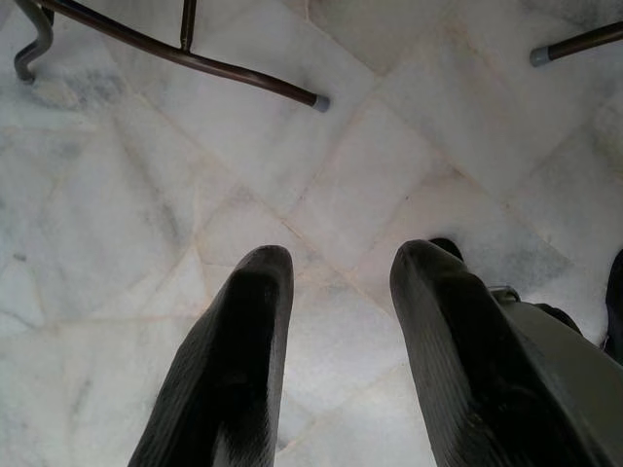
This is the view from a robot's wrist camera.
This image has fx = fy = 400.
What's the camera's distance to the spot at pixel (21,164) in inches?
33.3 in
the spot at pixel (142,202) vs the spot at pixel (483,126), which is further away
The spot at pixel (142,202)
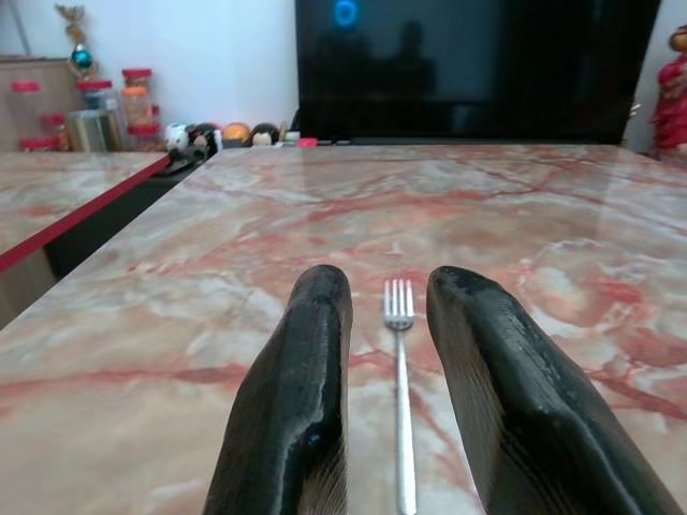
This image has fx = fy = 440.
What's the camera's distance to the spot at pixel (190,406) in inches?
10.2 in
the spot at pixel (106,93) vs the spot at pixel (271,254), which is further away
The spot at pixel (106,93)
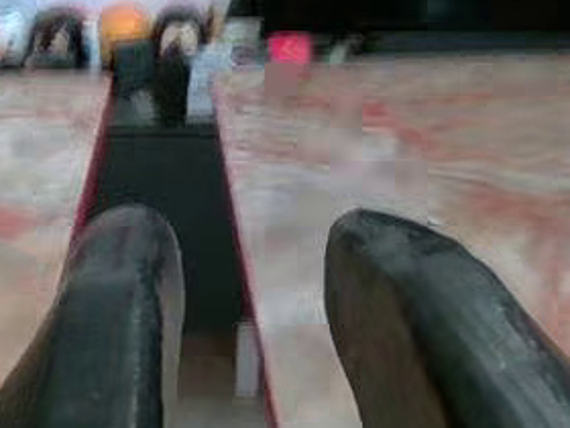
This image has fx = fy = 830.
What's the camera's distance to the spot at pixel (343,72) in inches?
33.2 in
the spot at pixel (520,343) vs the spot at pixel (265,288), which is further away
The spot at pixel (265,288)
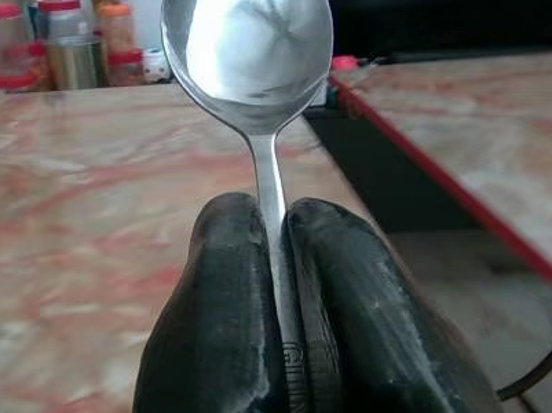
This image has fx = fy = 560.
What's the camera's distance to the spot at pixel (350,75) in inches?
36.5 in
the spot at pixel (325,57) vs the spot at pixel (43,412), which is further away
The spot at pixel (43,412)
